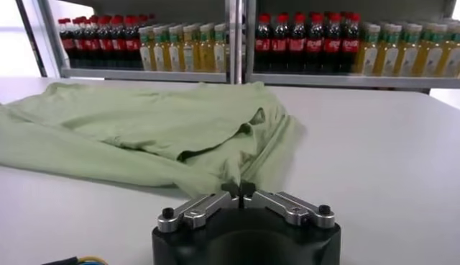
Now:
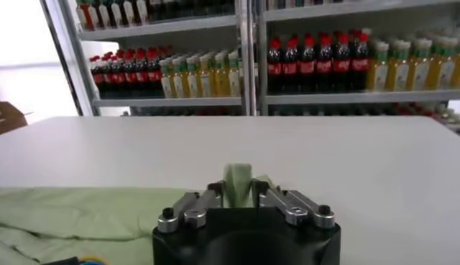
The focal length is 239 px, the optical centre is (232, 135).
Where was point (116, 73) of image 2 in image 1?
[89, 38]
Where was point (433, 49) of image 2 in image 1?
[422, 34]
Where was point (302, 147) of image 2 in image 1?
[294, 114]
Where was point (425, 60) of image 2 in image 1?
[414, 45]
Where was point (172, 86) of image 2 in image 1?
[151, 58]
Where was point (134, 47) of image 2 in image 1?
[111, 13]
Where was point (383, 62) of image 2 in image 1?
[373, 44]
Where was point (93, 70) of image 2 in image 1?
[62, 34]
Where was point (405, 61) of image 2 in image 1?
[394, 45]
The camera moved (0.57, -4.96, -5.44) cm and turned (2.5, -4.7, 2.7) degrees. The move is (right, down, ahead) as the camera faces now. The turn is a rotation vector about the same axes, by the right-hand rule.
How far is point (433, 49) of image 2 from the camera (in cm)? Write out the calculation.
Match in image 1: (422, 34)
Lens distortion: small
Without the rotation = (422, 34) rotated by (-2.5, 4.7, -2.7) degrees = (447, 30)
Parallax in y = 30 - 49 = -19 px
Pixels from centre = 30 - 135 = -105 px
Depth = (focal length × move down - pixels from centre × move ahead) / parallax = (239 × (-4.96) - (-105) × (-5.44)) / (-19) = (-1185.44 - 571.2) / (-19) = -1756.64 / (-19) = 92.5 cm
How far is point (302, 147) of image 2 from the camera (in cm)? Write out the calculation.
Match in image 1: (294, 114)
Lens distortion: small
Without the rotation = (294, 114) rotated by (-2.5, 4.7, -2.7) degrees = (314, 121)
Parallax in y = 121 - 147 = -26 px
Pixels from centre = 121 - 135 = -14 px
Depth = (focal length × move down - pixels from centre × move ahead) / parallax = (239 × (-4.96) - (-14) × (-5.44)) / (-26) = (-1185.44 - 76.16) / (-26) = -1261.6 / (-26) = 48.5 cm
